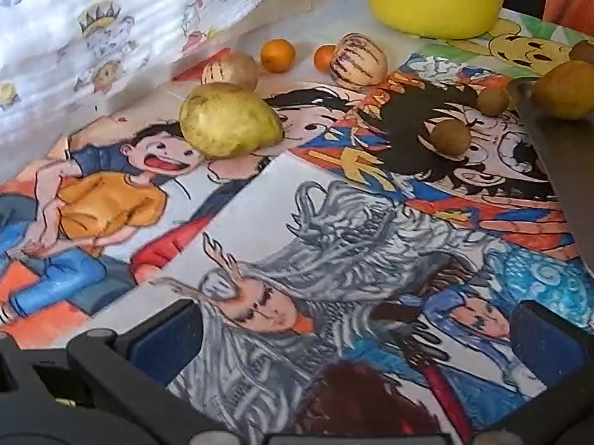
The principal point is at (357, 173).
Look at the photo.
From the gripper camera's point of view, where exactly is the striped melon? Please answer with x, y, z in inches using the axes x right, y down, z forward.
(0.1, -4.6, 16.0)

